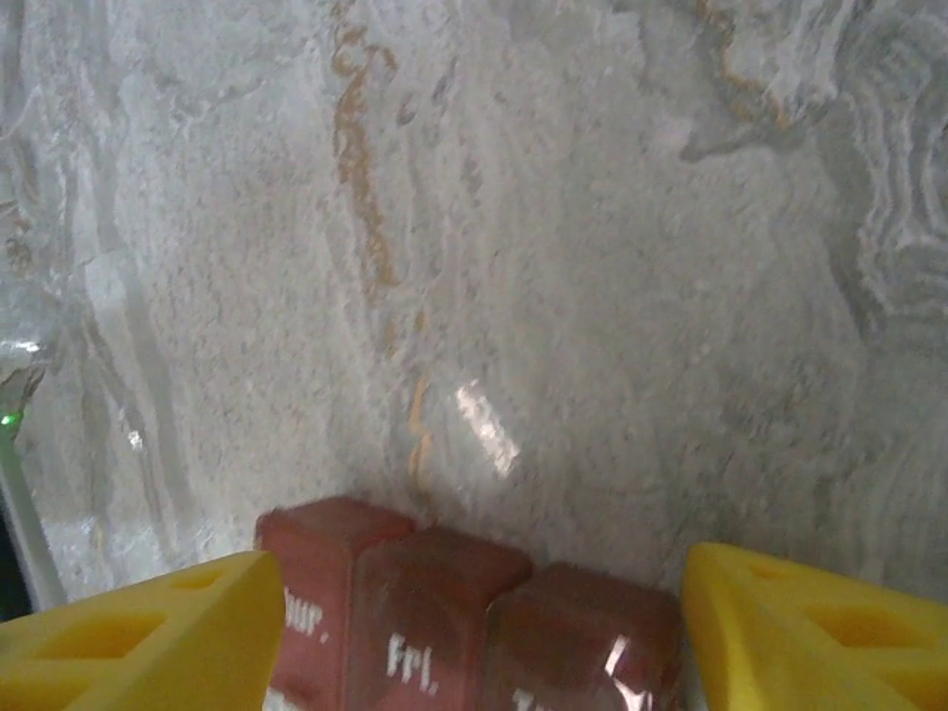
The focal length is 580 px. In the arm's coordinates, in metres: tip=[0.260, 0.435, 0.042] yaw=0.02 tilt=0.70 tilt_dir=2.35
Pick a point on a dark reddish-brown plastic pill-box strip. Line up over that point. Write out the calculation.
Dark reddish-brown plastic pill-box strip: pixel (581, 640)
Going straight down, the gripper lands at: (543, 539)
Error right in the picture ≈ 0.015 m
Error up in the picture ≈ -0.009 m
Picture right, in the arm's axes = (cos(yaw), sin(yaw)) = (cos(0.02), sin(0.02)) = (1.000, 0.020)
Picture up, in the arm's axes = (-sin(yaw), cos(yaw)) = (-0.020, 1.000)
Move = error right × picture right + error up × picture up = 0.015 × (1.000, 0.020) + (-0.009) × (-0.020, 1.000) = (0.015, -0.009) m
Target = tip + move = (0.260, 0.435) + (0.015, -0.009) = (0.275, 0.426) m
Length of the move = √(0.015² + (-0.009)²) = 0.017 m
Lined up before moving (within 0.02 m)? 0.017 < 0.02, so yes
